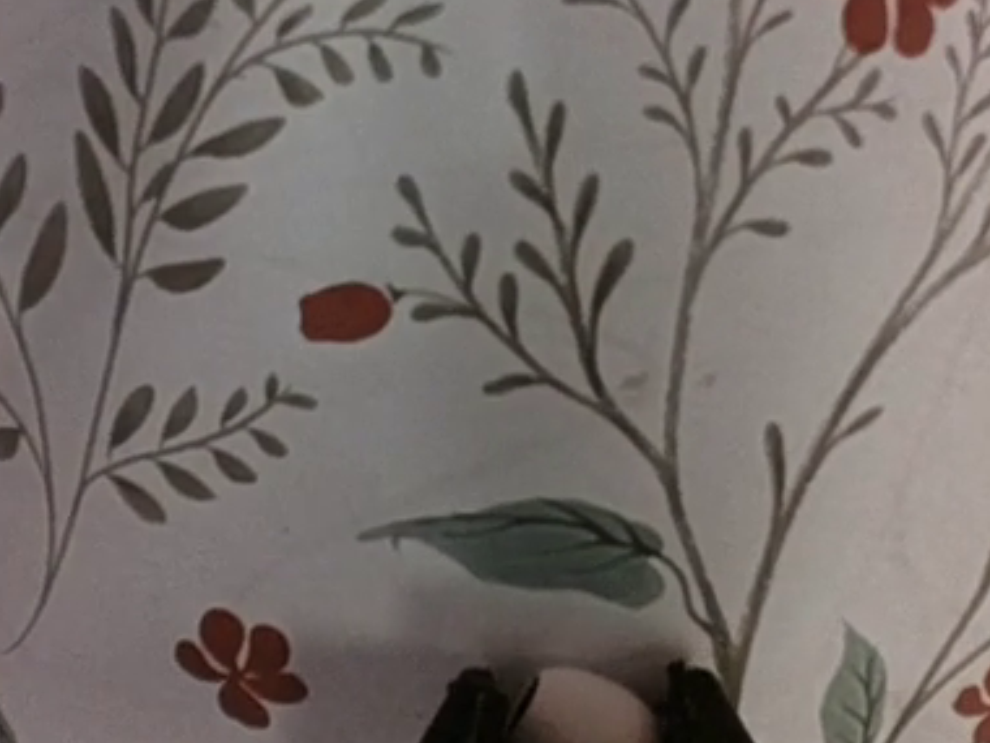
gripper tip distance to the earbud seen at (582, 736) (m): 0.009
